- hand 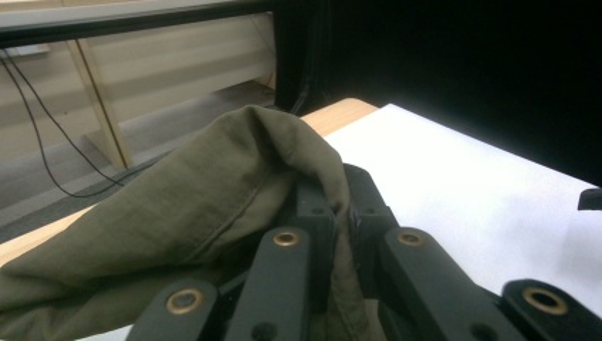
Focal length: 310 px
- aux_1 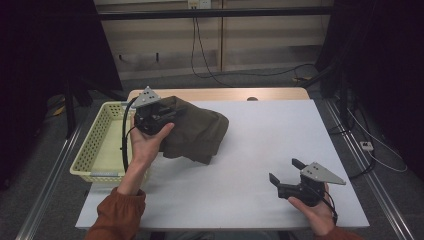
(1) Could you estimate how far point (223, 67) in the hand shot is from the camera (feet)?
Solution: 5.3 ft.
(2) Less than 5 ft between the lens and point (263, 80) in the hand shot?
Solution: No.
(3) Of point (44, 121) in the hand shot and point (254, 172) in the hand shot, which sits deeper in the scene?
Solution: Point (44, 121) in the hand shot.
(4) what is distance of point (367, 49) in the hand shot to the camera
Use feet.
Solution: 4.4 ft.
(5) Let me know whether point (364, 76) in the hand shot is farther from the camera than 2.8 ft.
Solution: Yes.
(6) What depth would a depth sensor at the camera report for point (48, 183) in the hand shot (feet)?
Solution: 4.3 ft.
